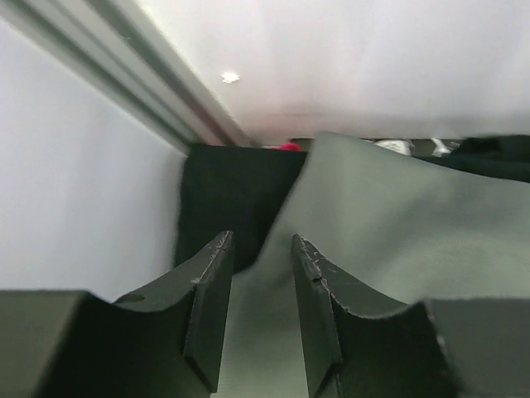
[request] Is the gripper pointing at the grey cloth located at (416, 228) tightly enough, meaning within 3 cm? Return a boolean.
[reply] false
